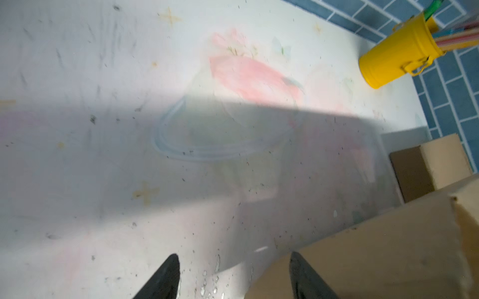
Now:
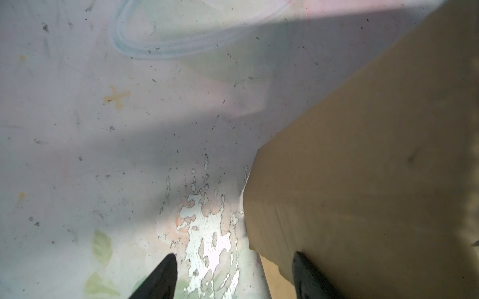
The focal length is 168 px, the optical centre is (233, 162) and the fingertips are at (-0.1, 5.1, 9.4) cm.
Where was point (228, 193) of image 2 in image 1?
[234, 296]
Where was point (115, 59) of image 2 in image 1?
[152, 157]
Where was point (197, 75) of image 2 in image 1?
[221, 178]
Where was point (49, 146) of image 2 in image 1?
[61, 242]
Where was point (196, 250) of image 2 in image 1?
out of view
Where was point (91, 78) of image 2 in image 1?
[126, 172]
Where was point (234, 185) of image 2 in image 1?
[240, 288]
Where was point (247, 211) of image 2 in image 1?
out of view
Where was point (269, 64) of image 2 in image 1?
[276, 175]
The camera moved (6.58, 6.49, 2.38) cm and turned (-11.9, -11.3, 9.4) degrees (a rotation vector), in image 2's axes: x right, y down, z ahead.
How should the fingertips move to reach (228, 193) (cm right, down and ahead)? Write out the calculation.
In image 1: (234, 296)
Lens distortion: small
With the camera's turn undone = (234, 296) rotated by (11.9, 11.3, -9.4) degrees = (283, 245)
Parallax in x = 283 - 228 = 55 px
Pixels from centre = 283 - 233 = 50 px
Depth = (focal length * move right - pixels from centre * move ahead) / parallax = (168 * 6.58 - 50 * 2.38) / 55 = (1105.44 - 119) / 55 = 986.44 / 55 = 17.9 cm
Right of the camera: about -0.4 cm
Down from the camera: about 3.0 cm
Offset = (right, down, depth) - fingertips = (-0.4, 3.0, 17.9) - (-0.1, 5.1, 9.4) = (-0.3, -2.1, 8.5) cm
If I closed now, would that point be between the fingertips? no
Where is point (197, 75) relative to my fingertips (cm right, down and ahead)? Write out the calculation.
In image 1: (221, 178)
Lens distortion: small, but non-square pixels can throw off triangulation
Estimated depth: about 18.8 cm
Right of the camera: about -3.9 cm
Down from the camera: about -9.1 cm
Offset = (right, down, depth) - fingertips = (-3.9, -9.1, 18.8) - (-0.1, 5.1, 9.4) = (-3.8, -14.2, 9.4) cm
If I closed now, would that point be between the fingertips? no
